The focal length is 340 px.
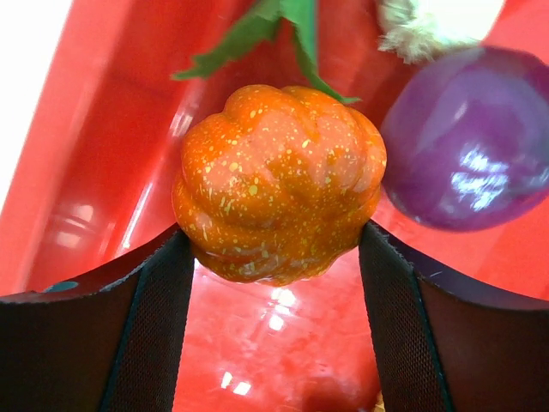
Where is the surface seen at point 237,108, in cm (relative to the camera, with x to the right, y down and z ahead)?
(-1.4, -2.9, 11.2)

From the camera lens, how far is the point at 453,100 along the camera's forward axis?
4.85 inches

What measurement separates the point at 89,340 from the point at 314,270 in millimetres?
85

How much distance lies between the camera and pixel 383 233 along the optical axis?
119 millimetres

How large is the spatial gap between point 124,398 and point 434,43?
0.166 metres

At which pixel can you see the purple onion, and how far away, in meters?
(467,137), 0.121 meters

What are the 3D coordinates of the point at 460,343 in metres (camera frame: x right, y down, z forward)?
(0.036, 0.030, 0.064)

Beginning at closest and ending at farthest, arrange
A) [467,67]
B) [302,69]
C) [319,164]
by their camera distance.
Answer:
[319,164]
[467,67]
[302,69]

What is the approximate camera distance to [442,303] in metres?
0.071

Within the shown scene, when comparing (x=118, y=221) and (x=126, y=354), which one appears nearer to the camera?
(x=126, y=354)

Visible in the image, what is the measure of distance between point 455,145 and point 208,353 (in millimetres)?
171

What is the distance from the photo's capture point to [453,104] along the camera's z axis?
12.3cm

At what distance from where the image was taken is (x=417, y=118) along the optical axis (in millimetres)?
131

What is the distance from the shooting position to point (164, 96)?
14.1 cm

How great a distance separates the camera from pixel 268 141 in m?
0.103

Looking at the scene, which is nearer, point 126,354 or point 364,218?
point 126,354

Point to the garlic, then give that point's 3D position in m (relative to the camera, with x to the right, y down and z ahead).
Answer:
(429, 22), at (0.062, -0.070, 0.138)

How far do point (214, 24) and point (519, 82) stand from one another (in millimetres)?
121

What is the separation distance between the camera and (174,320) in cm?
10.9

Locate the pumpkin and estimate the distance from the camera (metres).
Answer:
(279, 184), 0.102 metres
